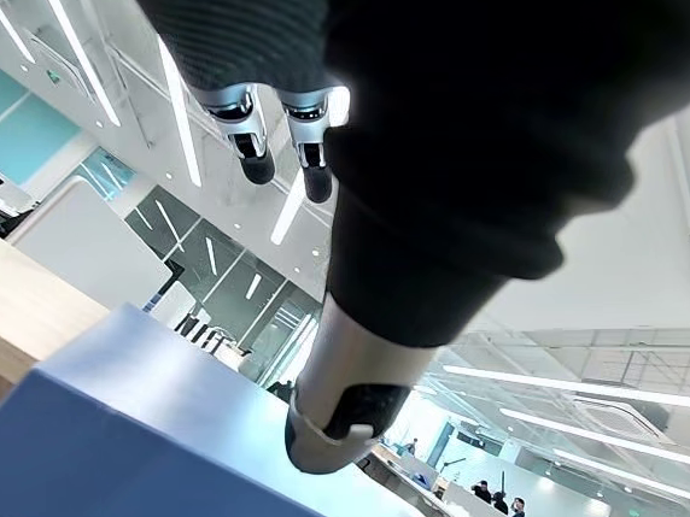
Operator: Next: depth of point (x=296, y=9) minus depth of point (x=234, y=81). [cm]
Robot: -3.2 centimetres
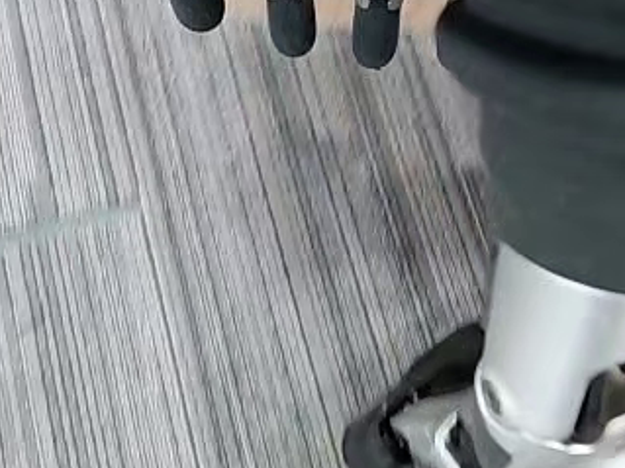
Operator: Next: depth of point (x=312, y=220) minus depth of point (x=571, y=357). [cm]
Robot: 39.7 centimetres
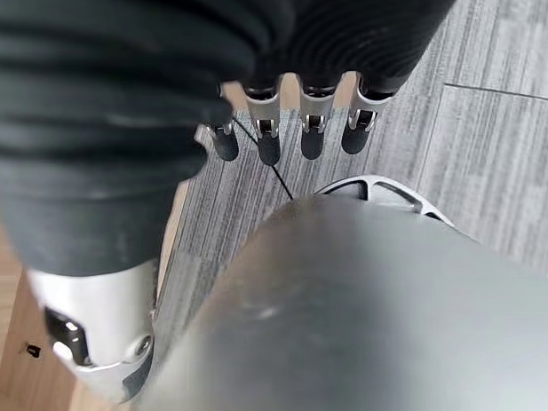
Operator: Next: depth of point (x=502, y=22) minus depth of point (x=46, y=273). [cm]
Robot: 56.0 centimetres
